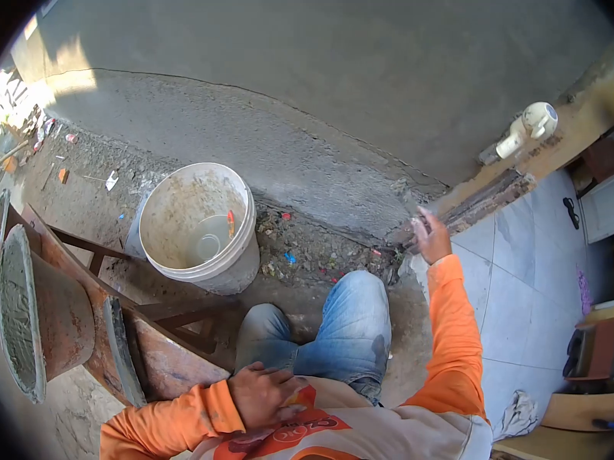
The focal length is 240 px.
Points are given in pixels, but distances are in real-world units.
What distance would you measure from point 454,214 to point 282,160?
0.463 m

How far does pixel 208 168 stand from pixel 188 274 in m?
0.298

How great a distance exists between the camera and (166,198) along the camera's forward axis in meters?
0.595

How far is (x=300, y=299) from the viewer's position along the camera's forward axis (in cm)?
75.8

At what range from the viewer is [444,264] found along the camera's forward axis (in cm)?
36.6

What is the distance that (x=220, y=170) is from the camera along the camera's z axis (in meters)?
0.601

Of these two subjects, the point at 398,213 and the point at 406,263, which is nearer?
the point at 398,213

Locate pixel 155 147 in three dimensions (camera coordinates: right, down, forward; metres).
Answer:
(-0.671, -0.364, 0.835)

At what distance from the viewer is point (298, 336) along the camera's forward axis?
2.391 feet

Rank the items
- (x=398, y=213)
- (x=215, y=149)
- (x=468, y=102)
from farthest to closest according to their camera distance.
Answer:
(x=215, y=149)
(x=398, y=213)
(x=468, y=102)

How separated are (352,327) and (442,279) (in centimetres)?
21.9

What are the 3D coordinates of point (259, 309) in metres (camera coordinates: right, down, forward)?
(-0.143, 0.236, 0.667)

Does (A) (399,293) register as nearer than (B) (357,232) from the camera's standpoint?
Yes

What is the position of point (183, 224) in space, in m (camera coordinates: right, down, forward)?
(-0.414, -0.021, 0.712)

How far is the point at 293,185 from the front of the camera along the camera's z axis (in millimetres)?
705

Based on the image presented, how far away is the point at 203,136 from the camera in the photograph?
624mm

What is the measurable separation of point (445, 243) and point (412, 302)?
0.387 m

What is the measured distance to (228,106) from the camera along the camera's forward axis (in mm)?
472

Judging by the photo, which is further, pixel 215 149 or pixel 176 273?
pixel 215 149

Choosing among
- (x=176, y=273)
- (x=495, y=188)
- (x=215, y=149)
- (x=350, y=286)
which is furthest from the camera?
(x=215, y=149)

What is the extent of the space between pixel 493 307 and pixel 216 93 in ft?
3.816

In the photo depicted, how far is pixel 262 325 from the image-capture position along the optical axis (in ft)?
1.971

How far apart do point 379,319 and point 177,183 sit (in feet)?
2.095
